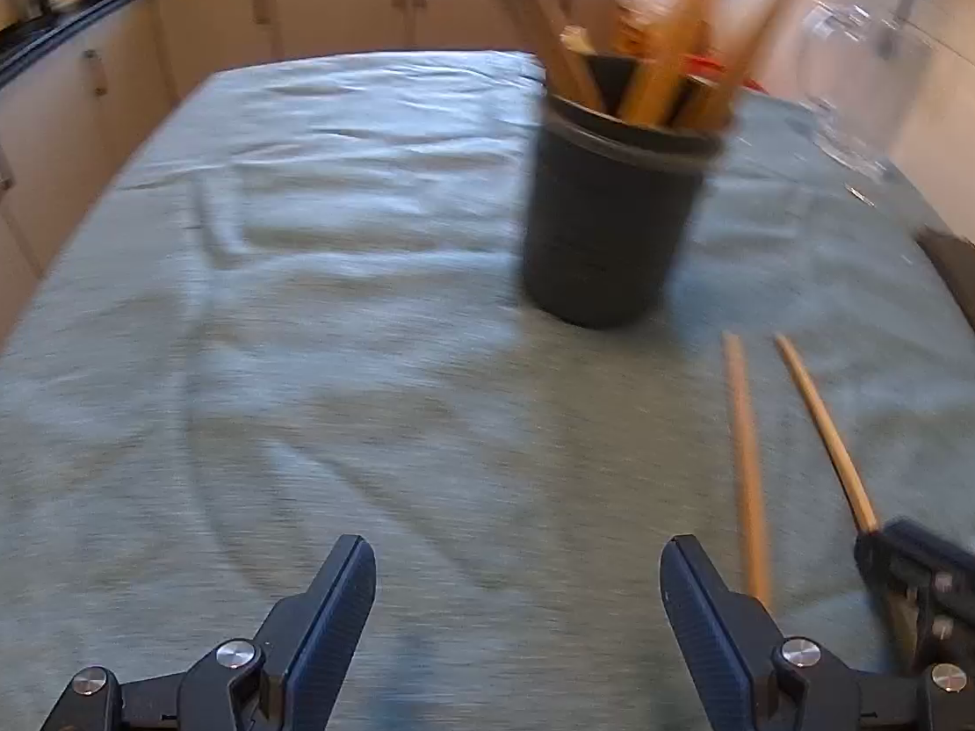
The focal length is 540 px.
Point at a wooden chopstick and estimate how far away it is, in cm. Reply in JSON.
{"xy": [857, 499], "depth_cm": 19.5}
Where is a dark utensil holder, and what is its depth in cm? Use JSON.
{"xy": [613, 190], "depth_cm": 17.9}
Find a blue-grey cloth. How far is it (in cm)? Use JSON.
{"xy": [286, 340], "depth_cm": 21.8}
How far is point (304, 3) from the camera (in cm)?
101.0
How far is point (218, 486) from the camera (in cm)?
17.6
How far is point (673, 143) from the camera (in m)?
0.16
